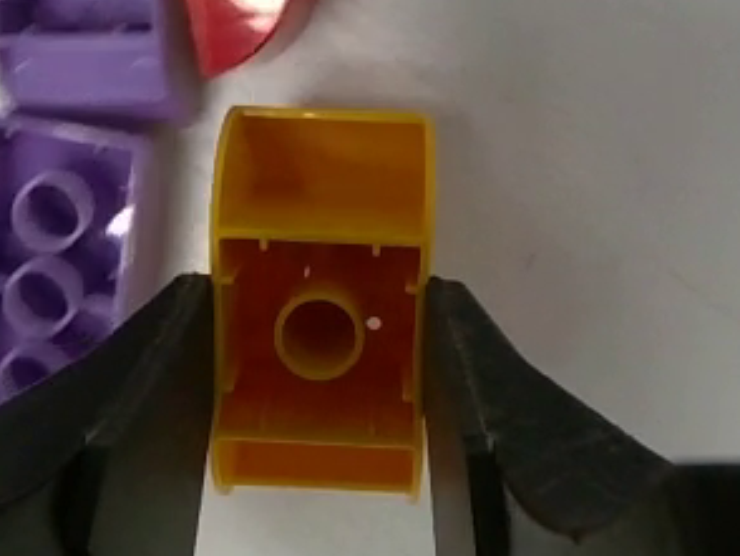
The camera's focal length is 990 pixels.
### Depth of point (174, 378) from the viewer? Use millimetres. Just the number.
114

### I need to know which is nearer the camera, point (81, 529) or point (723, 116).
point (81, 529)

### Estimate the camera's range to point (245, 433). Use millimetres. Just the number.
151

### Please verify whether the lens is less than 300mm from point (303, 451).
yes

